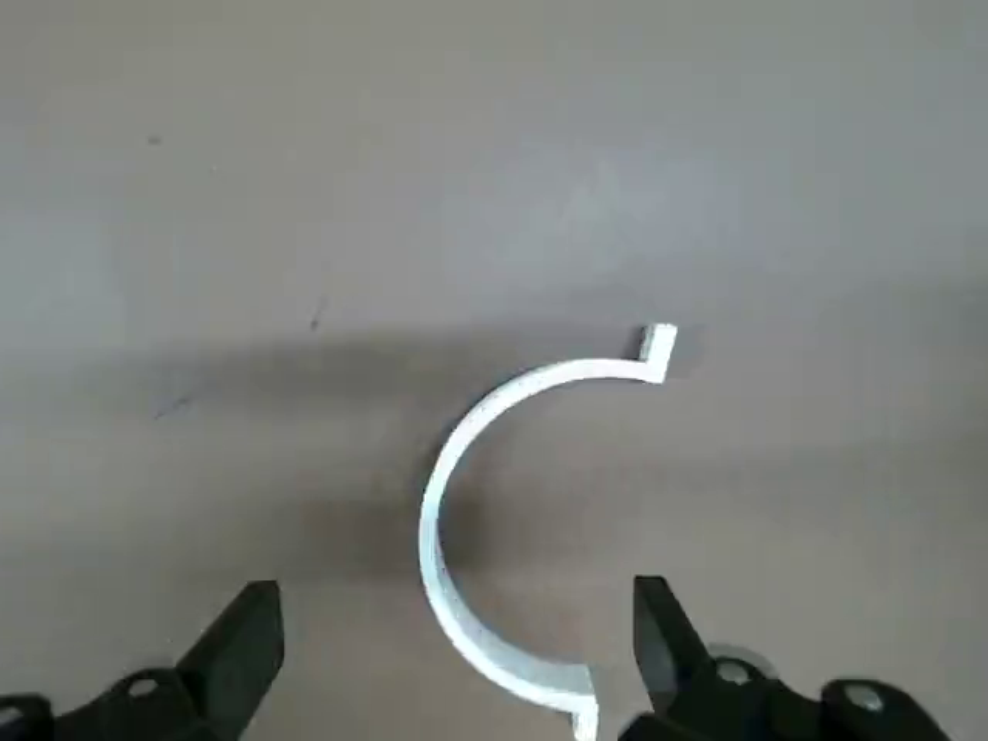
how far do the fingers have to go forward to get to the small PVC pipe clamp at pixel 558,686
Approx. 11.0 centimeters.
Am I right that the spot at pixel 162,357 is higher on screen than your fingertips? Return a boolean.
True.
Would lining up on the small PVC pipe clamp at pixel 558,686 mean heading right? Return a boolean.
true
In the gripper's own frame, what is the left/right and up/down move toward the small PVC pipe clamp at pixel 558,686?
Right: 3.7 centimeters, then down: 10.4 centimeters.
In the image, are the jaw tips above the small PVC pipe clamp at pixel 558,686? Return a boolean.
True.
